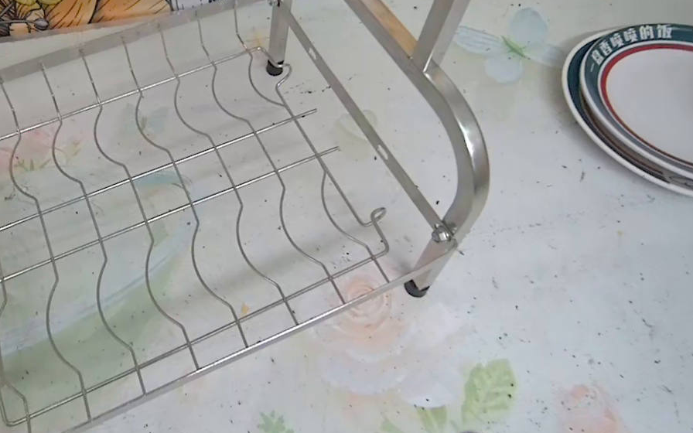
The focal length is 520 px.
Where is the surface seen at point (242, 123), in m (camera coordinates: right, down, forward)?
(-0.095, -0.079, 0.463)

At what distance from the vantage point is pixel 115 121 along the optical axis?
436 millimetres

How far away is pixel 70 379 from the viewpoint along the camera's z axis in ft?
1.08

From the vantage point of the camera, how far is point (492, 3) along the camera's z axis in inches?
23.91

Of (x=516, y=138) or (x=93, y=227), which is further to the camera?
(x=516, y=138)

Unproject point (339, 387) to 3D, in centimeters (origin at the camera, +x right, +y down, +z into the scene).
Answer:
(-0.9, 10.6, 37.1)

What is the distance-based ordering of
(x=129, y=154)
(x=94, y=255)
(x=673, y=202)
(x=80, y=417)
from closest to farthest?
(x=80, y=417)
(x=94, y=255)
(x=129, y=154)
(x=673, y=202)

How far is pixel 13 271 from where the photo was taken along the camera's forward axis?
0.35 meters

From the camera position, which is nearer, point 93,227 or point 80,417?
point 80,417

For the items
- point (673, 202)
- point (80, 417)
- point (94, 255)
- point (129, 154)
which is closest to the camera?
point (80, 417)

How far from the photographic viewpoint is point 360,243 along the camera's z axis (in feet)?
1.40

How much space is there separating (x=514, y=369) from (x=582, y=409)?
42 millimetres

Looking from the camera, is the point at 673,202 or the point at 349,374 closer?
the point at 349,374

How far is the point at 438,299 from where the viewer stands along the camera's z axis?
420 millimetres

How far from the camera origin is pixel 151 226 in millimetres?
393

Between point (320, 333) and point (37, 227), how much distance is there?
232 mm

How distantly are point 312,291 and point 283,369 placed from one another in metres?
0.06

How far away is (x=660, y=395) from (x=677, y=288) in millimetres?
83

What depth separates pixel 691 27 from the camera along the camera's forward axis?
23.20 inches

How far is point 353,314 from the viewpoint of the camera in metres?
0.40

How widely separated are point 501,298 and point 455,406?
3.41 inches

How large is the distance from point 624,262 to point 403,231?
0.16 metres

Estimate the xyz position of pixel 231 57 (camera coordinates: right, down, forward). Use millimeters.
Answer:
(-113, -147, 497)
